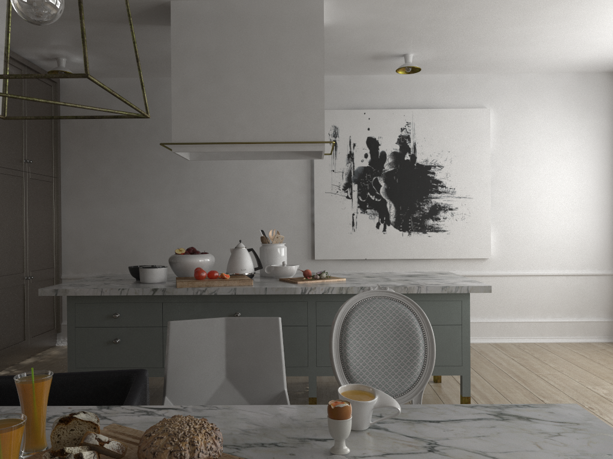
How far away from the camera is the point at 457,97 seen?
15.4 feet

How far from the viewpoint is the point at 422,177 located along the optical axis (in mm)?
4656

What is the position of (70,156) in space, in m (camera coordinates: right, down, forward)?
(-2.10, -0.65, 4.73)

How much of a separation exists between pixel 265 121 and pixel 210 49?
0.53 m

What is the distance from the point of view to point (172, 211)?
15.5 feet

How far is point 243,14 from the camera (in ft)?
10.2

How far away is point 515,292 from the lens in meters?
4.69

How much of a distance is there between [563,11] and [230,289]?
268cm

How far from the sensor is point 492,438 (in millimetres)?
1135

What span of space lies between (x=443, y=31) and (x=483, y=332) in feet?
8.44

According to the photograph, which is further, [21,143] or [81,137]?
[81,137]

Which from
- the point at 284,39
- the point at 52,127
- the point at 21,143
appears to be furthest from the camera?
the point at 52,127

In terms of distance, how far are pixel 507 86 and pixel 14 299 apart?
14.5 feet

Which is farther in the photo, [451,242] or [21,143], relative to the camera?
[451,242]

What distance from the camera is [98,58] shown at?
13.7ft

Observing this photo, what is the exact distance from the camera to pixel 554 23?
3.51 meters

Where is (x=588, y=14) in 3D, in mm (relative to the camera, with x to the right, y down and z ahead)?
(1792, -1369, 3378)

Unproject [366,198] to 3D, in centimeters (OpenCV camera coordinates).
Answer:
(52, -28, 466)

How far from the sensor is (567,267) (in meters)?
4.69

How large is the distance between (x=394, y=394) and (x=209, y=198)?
3272 millimetres

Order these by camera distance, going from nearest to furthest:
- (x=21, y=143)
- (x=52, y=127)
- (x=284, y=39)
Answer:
1. (x=284, y=39)
2. (x=21, y=143)
3. (x=52, y=127)

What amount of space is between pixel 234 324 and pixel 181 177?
3.19 meters
